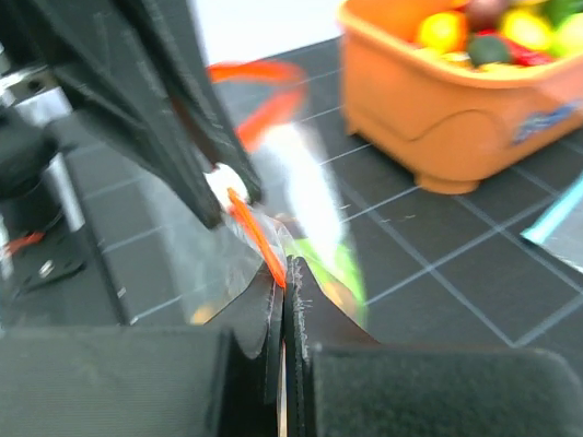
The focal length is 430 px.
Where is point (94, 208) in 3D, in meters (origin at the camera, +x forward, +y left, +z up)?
(0.527, 0.243, 0.013)

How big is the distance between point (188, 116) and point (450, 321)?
1.142 ft

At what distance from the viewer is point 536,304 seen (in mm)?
416

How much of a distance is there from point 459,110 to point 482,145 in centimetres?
5.8

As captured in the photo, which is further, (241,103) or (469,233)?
(241,103)

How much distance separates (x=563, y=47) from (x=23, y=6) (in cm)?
58.1

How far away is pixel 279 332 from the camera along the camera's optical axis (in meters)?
0.088

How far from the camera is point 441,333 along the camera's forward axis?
1.302 ft

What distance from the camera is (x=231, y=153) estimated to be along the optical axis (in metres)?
0.142

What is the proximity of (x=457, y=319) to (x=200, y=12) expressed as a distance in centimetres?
64.1

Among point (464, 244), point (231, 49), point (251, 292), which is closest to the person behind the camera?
point (251, 292)

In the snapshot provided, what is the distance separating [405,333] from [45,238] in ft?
1.310

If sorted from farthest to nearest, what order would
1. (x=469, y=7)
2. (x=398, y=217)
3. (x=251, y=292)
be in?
(x=469, y=7) > (x=398, y=217) > (x=251, y=292)

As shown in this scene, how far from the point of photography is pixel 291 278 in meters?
0.120

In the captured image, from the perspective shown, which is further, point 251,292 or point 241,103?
point 241,103

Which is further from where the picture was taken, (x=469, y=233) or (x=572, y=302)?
(x=469, y=233)

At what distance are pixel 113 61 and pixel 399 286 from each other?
0.369m

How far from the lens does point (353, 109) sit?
0.571 metres

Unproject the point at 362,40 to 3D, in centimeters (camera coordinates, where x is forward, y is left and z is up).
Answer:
(48.7, -8.1, 20.3)

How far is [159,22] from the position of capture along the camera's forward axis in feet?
0.416

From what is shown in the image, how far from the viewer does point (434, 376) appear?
0.107 feet

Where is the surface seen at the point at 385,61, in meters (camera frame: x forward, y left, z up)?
(0.470, -0.104, 0.173)

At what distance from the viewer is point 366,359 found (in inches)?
1.31
